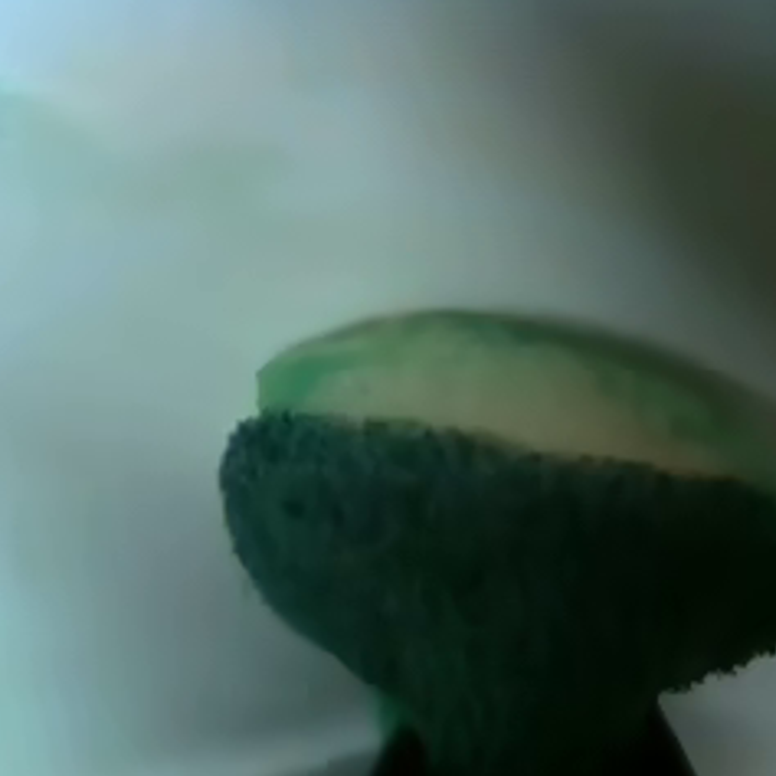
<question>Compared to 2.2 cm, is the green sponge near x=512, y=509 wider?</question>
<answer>yes</answer>
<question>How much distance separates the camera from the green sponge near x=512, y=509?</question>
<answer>Depth: 71 mm.</answer>
